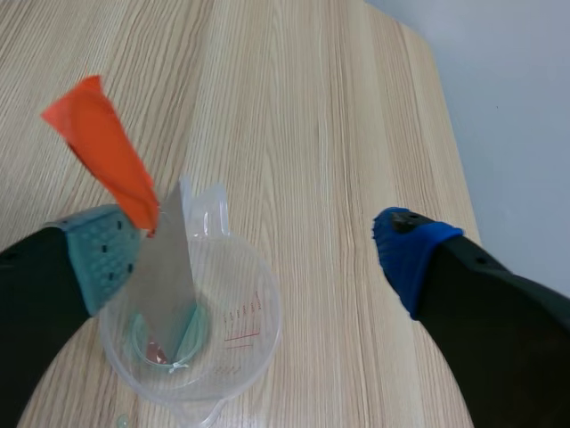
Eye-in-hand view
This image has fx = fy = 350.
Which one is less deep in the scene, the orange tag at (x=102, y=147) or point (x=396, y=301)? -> the orange tag at (x=102, y=147)
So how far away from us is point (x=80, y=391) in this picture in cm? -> 21.0 cm
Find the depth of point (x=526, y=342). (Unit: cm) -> 6.4 cm
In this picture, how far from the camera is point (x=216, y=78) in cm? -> 36.3 cm
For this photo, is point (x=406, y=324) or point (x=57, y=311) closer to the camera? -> point (x=57, y=311)
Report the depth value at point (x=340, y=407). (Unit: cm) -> 28.3 cm
